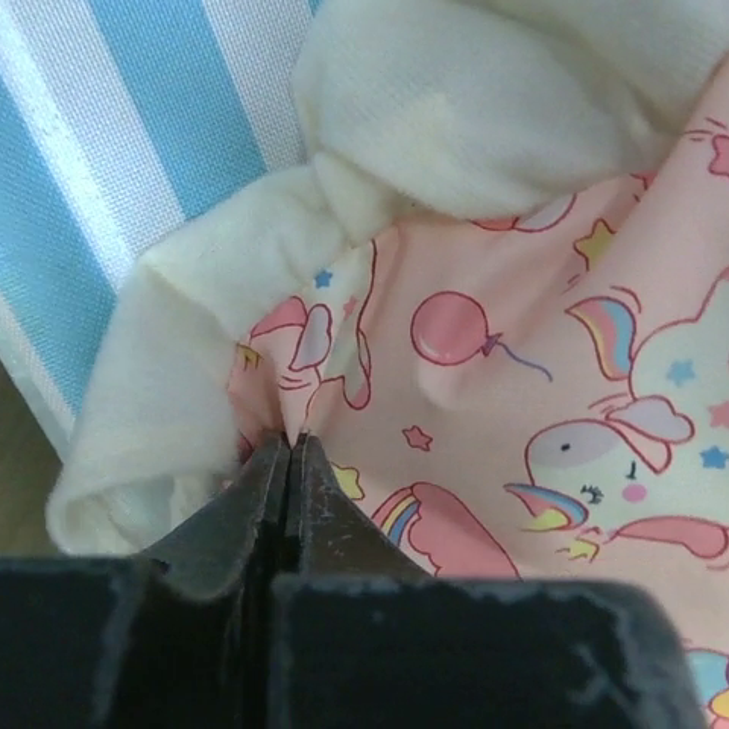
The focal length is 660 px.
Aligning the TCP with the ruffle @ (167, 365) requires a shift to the left.
